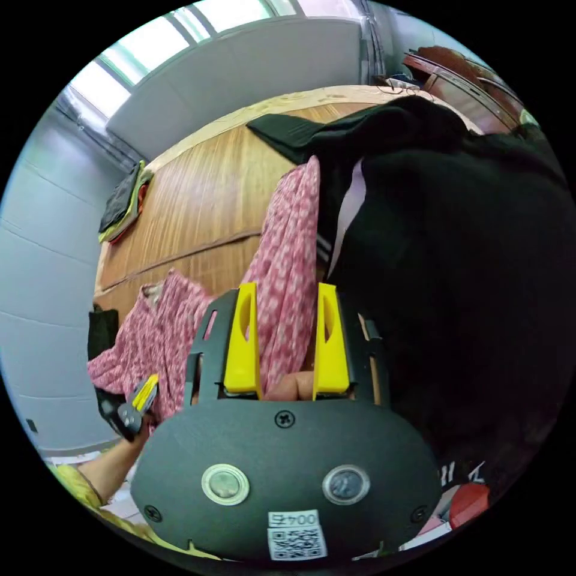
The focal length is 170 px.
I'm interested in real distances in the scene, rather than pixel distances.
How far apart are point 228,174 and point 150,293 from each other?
1.293 feet

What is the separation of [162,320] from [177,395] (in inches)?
6.63

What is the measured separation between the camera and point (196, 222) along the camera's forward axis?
37.8 cm

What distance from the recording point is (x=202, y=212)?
1.250ft

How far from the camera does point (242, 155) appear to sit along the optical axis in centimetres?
40.0

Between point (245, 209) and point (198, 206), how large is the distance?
6.76 inches

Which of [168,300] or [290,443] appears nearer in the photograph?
[290,443]

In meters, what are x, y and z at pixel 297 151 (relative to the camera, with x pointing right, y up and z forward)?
(0.020, 0.362, 0.332)

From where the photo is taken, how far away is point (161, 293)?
0.337m

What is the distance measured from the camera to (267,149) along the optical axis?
0.382 meters

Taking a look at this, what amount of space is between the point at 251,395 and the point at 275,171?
45.4 cm

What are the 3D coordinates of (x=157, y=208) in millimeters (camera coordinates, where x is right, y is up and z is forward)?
(-487, 317, 452)

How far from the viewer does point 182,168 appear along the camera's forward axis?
478 millimetres

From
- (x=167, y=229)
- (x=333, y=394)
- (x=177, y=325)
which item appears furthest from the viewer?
(x=167, y=229)

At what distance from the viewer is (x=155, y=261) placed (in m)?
0.388

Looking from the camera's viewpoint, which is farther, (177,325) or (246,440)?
(177,325)

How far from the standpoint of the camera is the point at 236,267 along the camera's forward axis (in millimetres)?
325

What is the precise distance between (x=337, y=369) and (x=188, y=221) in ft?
1.646

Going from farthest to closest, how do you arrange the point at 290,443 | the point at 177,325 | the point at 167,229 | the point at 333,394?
the point at 167,229 → the point at 177,325 → the point at 333,394 → the point at 290,443

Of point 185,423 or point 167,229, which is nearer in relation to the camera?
point 185,423

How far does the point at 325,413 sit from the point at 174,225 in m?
0.557

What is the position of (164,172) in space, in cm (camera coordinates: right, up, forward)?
(-58.3, 56.9, 52.0)

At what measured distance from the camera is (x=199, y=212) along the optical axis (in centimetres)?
38.4
